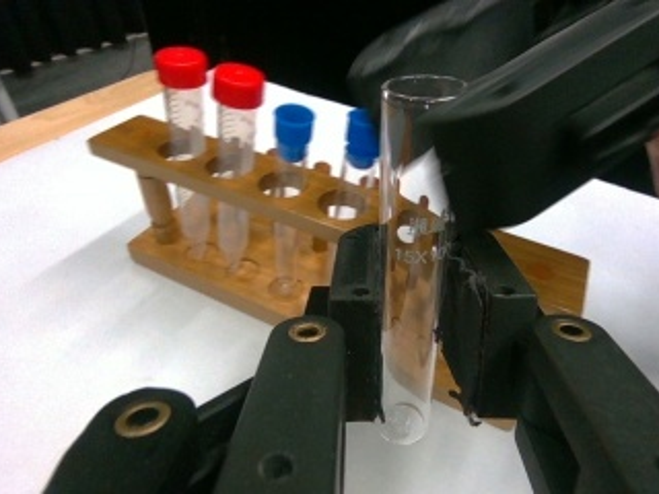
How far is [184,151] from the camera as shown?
8.78 inches

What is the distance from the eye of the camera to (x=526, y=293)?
7.2 centimetres

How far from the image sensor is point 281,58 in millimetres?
1187

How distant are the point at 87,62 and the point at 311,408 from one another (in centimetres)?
249.4

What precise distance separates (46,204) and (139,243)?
101 mm

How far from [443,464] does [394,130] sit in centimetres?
17.6

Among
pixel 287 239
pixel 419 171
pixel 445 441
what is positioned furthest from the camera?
pixel 287 239

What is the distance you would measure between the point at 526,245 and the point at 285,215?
0.103 metres

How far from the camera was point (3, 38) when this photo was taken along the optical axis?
188.4cm

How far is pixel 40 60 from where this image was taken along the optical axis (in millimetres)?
2029

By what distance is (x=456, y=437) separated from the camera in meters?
0.206

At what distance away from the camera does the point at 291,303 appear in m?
0.249

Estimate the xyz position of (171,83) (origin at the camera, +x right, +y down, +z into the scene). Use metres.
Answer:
(-0.067, -0.070, 0.198)

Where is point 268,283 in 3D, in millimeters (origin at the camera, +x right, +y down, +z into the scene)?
(-34, 21, 260)

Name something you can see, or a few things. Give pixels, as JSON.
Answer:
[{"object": "uncapped glass tube", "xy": [408, 256]}, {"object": "wooden rack", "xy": [233, 219]}]

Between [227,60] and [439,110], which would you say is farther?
[227,60]

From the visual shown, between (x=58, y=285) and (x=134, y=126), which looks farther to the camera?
(x=58, y=285)

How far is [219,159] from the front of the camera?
21.1 centimetres
